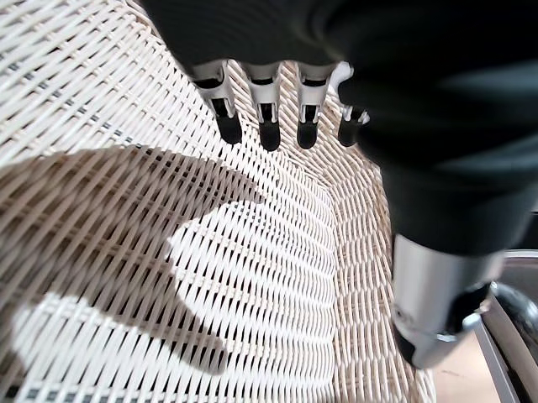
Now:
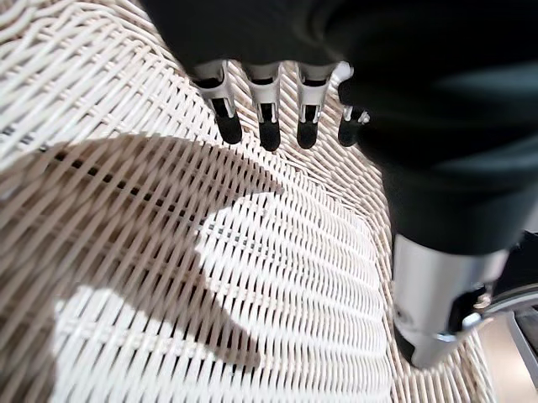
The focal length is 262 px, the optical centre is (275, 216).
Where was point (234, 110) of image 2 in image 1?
on the gripper
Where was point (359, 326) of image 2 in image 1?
[306, 308]
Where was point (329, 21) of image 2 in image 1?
on the gripper
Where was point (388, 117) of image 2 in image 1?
on the gripper
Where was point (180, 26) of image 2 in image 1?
on the gripper
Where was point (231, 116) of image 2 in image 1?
on the gripper
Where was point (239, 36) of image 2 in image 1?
on the gripper
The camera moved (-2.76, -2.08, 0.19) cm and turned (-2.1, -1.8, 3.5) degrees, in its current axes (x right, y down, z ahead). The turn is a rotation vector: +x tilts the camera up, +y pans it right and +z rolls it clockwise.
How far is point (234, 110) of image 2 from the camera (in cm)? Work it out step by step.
Match in image 1: it moves with the camera, so can't triangulate
Depth ≈ 11.3 cm
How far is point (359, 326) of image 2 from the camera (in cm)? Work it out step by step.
Match in image 1: (306, 308)
Lens distortion: small
Corrected for the turn = (306, 308) rotated by (2.1, 1.8, -3.5) degrees = (319, 295)
Disparity in x = 319 - 359 = -40 px
Pixels from centre = 319 - 275 = 44 px
Depth = (focal length × move right - pixels from centre × move ahead) / disparity = (262 × (-2.76) - 44 × 0.19) / (-40) = (-723.12 - 8.36) / (-40) = -731.48 / (-40) = 18.3 cm
